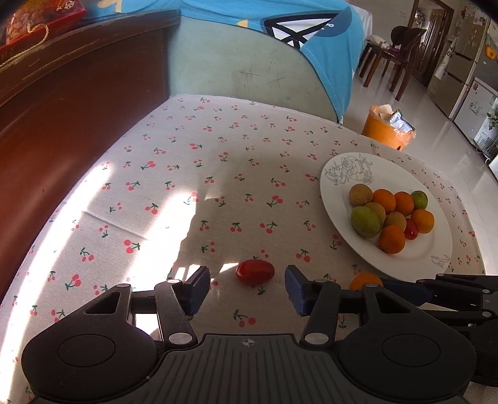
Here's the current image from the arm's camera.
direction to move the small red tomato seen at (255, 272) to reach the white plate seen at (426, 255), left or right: right
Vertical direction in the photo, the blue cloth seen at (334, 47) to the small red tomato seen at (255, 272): down.
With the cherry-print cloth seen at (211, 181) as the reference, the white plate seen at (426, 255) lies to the right in the picture.
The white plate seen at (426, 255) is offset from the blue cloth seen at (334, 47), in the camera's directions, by 8.2 cm right, 30.2 cm down and 4.9 cm back.
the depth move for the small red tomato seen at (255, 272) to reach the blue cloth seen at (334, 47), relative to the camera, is farther
